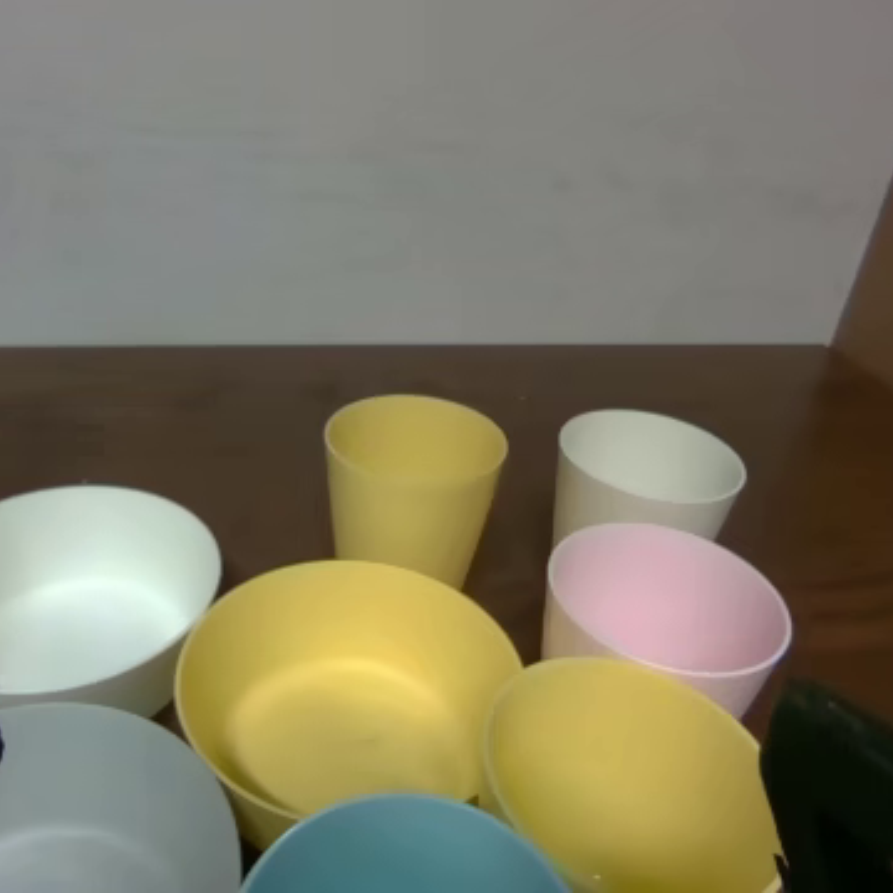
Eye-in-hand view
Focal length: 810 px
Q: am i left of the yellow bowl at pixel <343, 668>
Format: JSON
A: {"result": false}
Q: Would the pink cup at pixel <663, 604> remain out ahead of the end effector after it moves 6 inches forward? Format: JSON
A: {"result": true}
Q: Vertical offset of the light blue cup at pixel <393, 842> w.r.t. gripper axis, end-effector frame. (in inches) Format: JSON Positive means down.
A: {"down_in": 3.8}
